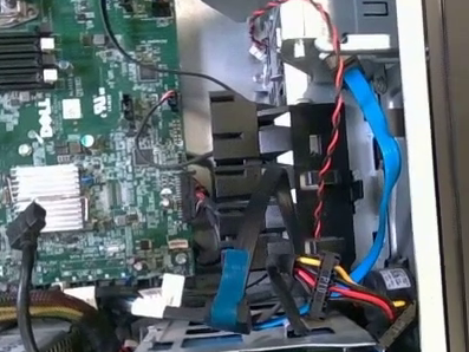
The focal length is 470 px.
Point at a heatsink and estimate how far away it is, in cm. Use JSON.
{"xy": [53, 187], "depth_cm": 31.2}
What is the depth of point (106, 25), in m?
0.308
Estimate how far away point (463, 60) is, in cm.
18.7
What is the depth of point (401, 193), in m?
0.211
